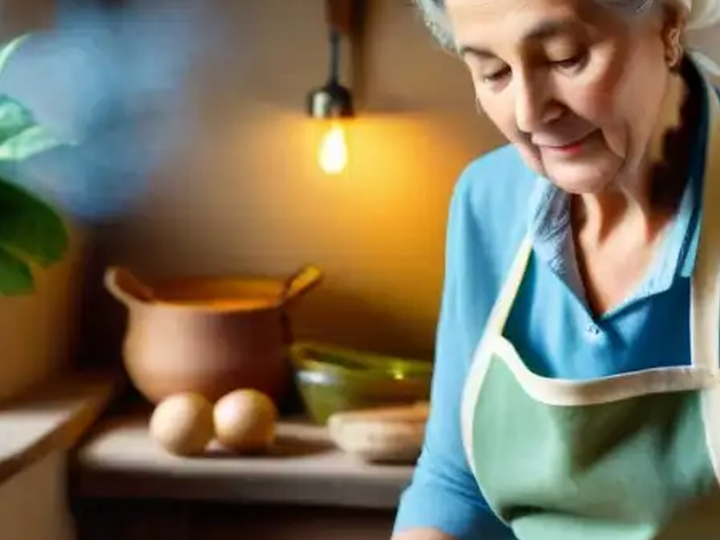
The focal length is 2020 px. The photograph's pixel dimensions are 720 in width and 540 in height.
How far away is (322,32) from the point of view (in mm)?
3023

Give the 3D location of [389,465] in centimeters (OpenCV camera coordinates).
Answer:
(4, 25, 254)

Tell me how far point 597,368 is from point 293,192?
4.48 feet

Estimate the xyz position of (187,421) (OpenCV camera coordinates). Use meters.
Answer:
(-0.22, 0.19, 2.56)

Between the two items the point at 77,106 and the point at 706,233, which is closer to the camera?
the point at 706,233

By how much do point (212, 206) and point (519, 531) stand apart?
135cm

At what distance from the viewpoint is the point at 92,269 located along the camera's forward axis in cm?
310

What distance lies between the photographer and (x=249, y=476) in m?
2.54

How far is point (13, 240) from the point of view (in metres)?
2.07

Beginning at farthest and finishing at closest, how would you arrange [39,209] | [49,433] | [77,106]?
[77,106] > [49,433] > [39,209]

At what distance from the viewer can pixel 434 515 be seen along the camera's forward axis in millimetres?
1807

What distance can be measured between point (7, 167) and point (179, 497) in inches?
19.4

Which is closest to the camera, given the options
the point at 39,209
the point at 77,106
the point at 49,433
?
the point at 39,209

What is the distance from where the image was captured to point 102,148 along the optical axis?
304 centimetres

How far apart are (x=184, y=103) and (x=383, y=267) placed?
1.26 feet

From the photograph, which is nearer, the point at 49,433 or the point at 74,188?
the point at 49,433

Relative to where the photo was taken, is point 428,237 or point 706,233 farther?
point 428,237

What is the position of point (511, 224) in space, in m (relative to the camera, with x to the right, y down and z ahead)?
(0.14, -0.04, 1.82)

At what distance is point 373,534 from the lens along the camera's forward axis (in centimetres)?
256

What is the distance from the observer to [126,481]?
2.57 meters

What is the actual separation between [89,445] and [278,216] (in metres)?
0.57

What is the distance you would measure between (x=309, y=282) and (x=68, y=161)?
41 centimetres

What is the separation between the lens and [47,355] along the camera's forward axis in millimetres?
2905
